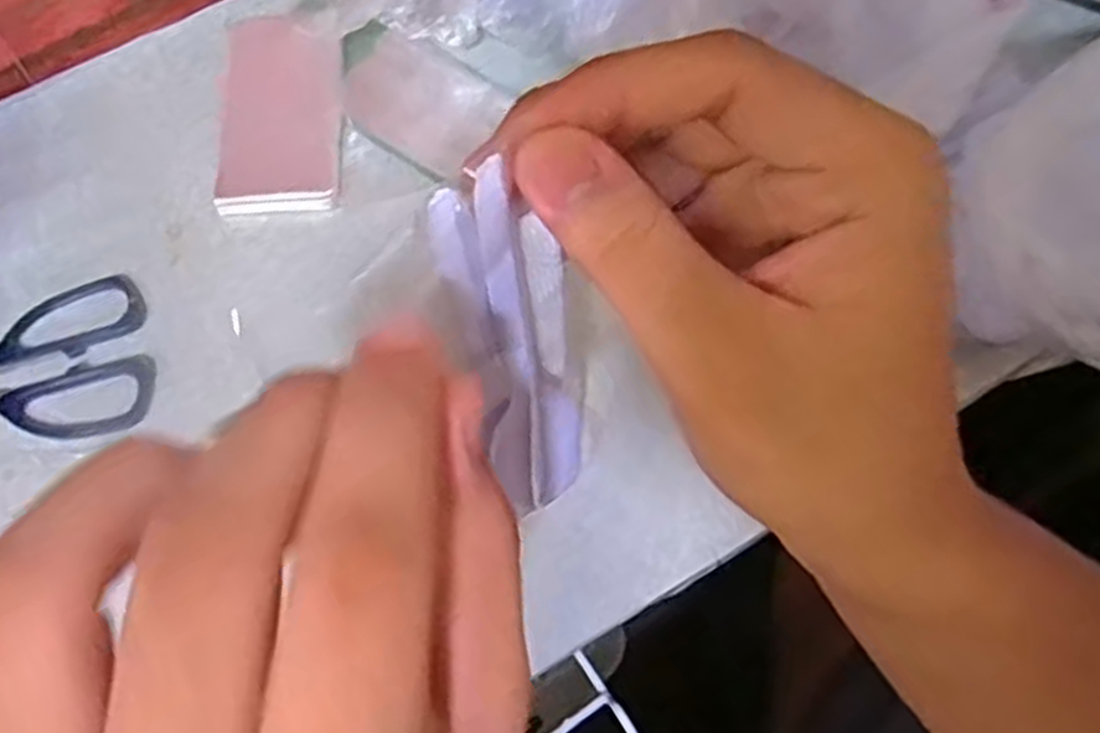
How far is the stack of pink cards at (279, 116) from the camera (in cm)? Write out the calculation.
Endpoints: (285, 15), (273, 214)
Actual size ≈ 11.4 cm
Size in the image = √((285 − 273)² + (214 − 15)²) = 199 px
Focal length ≈ 920 px
Distance = focal length × actual size / size in the image = 920 × 11.4 / 199 = 52.7 cm
